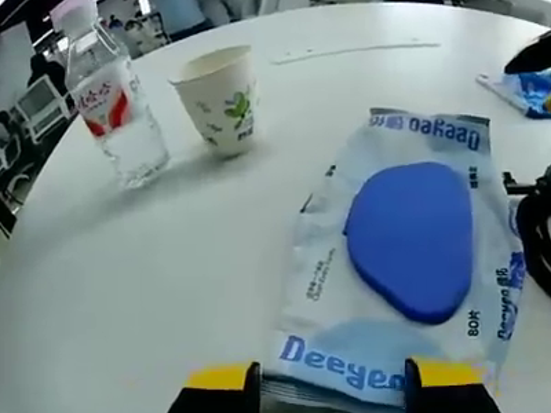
Q1. camera to the paper cup at x=214, y=101 distance pls
I need it in meters. Tell me briefly.
A1. About 0.204m.

Q2. Distance from camera: which is greater, the pale blue Deeyeo wipes pack at x=412, y=245 or the surface at x=212, y=379? Tell me briefly.
A2. I think the pale blue Deeyeo wipes pack at x=412, y=245.

Q3. I'd like the distance from the camera to the round white table at x=130, y=300. I need it in meters. Tell me briefly.
A3. Depth: 0.171m.

Q4. the depth at the surface at x=440, y=59? I need it in meters. Tell me briefly.
A4. It's 0.349m away.

